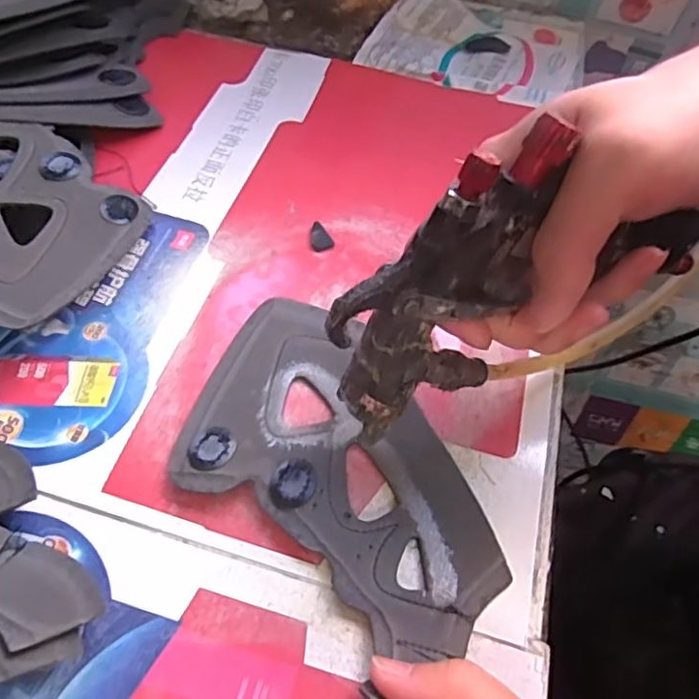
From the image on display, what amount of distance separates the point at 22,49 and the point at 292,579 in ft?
1.225

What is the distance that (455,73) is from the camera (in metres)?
0.502

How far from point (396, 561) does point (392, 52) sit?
1.336 feet

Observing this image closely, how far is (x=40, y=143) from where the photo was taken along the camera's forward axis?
0.358 m

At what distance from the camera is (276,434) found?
29.3 centimetres

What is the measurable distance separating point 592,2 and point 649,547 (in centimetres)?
48.0

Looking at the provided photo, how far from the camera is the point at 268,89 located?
1.558ft

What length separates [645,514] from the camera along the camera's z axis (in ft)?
1.485

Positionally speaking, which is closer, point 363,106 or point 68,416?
point 68,416

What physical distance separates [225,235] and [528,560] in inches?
9.58

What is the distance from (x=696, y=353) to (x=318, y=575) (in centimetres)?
77.1

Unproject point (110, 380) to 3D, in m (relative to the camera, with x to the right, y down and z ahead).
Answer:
(-0.121, 0.016, 0.309)

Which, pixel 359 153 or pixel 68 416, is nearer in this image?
pixel 68 416

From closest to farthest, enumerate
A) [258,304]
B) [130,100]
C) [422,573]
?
[422,573]
[258,304]
[130,100]

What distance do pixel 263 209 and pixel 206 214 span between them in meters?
0.036

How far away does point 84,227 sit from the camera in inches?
13.33

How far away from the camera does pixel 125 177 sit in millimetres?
396

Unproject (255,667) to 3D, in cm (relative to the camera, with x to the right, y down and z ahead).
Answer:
(-3.7, 12.4, 24.1)

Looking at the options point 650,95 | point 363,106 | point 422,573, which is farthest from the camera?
point 363,106

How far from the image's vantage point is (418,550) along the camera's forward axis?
0.272 meters

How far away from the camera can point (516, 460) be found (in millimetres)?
303

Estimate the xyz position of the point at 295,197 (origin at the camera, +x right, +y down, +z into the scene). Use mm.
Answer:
(-36, -99, 406)

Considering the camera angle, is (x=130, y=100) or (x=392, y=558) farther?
(x=130, y=100)
